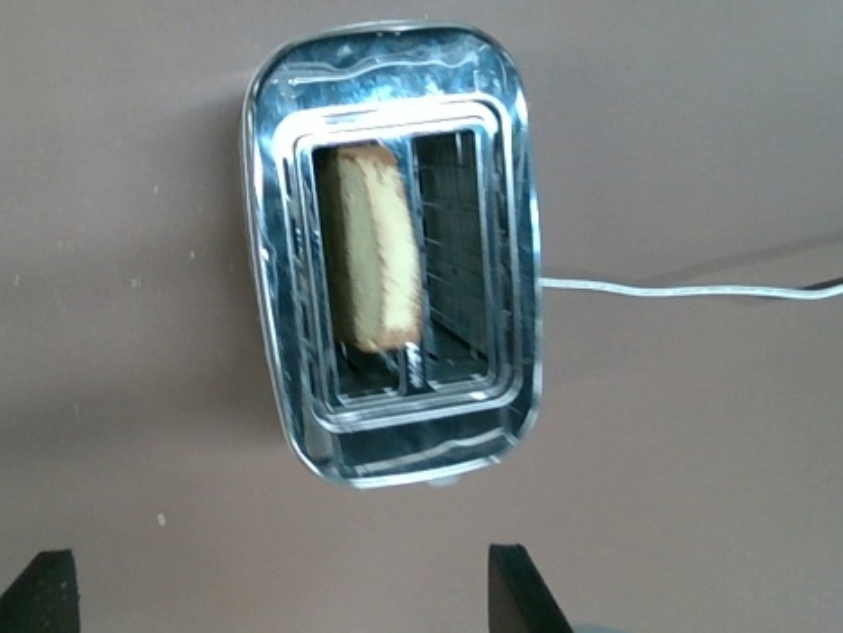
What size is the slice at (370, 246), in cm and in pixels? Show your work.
Physical size ≈ 10.3 cm
Edge pixels: (358, 144), (383, 350)
Apparent size = √((383 - 358)² + (350 - 144)²) = 208 px
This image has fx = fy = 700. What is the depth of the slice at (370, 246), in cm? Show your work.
Depth = focal length × physical size / apparent size = 700 × 10.3 / 208 = 34.7 cm
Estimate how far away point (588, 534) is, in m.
0.630
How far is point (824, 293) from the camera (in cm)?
61.2
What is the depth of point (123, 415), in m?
0.548
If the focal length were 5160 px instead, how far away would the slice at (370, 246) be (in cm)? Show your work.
Depth = focal length × physical size / apparent size = 5160 × 10.3 / 208 = 255.5 cm
